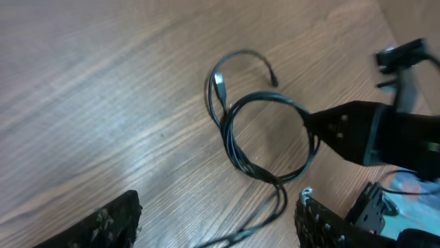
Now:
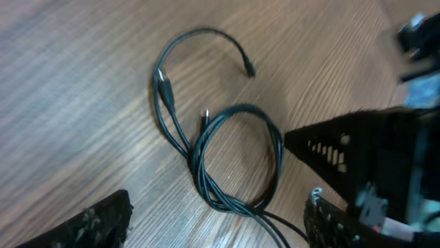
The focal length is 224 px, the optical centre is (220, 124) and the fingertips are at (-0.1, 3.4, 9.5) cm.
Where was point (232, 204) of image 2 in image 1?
[256, 170]
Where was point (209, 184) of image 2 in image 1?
[237, 150]
